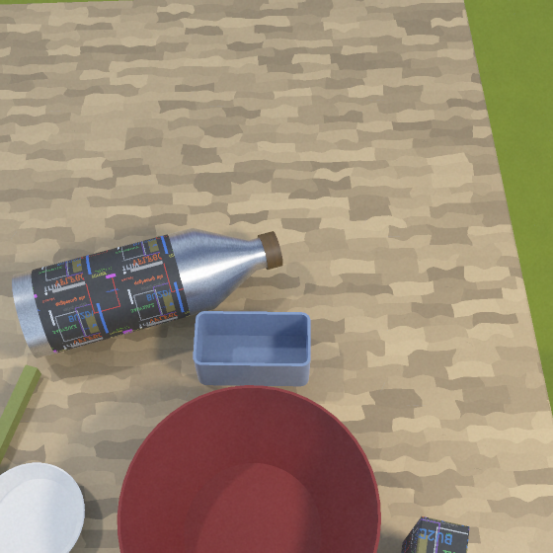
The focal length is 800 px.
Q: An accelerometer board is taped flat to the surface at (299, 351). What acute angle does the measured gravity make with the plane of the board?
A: 90 degrees
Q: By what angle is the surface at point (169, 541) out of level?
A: 58 degrees
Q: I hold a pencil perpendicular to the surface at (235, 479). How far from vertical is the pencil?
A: 0 degrees
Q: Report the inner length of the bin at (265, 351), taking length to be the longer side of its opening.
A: 8.5 cm
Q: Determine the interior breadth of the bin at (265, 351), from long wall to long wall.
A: 4.1 cm
